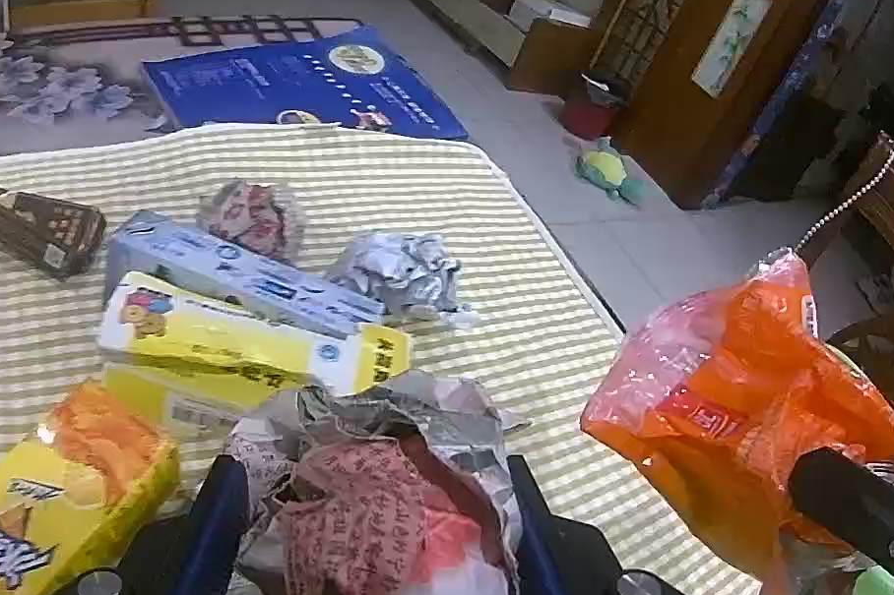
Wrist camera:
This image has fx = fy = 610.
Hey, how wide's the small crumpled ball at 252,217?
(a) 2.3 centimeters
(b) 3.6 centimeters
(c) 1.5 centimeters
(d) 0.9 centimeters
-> b
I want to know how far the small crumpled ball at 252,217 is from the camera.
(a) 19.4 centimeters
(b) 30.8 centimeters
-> b
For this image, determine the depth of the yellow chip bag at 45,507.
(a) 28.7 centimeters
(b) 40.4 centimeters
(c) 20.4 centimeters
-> c
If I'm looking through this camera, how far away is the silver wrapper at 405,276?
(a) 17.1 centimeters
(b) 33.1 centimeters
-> b
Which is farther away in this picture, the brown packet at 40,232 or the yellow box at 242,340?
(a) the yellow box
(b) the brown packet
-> b
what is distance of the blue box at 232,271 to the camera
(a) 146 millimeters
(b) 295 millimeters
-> b
